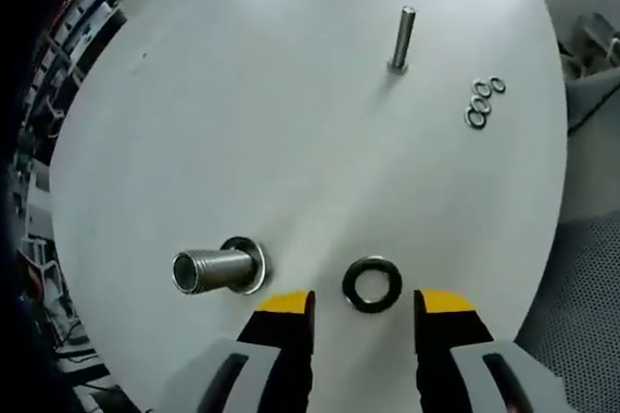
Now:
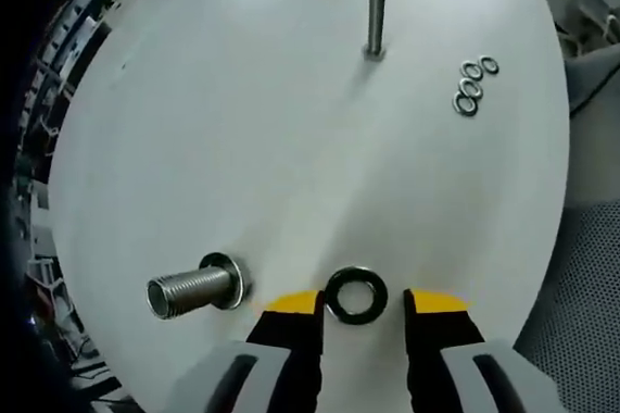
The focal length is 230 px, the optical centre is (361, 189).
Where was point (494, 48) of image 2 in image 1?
[503, 68]
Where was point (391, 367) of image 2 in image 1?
[400, 358]
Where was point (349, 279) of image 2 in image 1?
[366, 268]
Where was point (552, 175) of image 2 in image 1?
[549, 186]
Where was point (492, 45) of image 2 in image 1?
[501, 65]
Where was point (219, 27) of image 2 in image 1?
[248, 27]
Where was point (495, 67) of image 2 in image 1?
[503, 87]
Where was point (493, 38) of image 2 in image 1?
[502, 59]
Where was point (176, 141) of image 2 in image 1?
[201, 130]
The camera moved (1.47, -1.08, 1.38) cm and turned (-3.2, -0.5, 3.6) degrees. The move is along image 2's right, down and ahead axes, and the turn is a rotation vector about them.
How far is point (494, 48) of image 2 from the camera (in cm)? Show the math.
Same point in image 1: (503, 68)
Lens distortion: too large to triangulate
Depth ≈ 15.5 cm
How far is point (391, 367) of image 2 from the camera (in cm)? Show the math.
Same point in image 1: (400, 358)
Lens distortion: too large to triangulate
Depth ≈ 11.5 cm
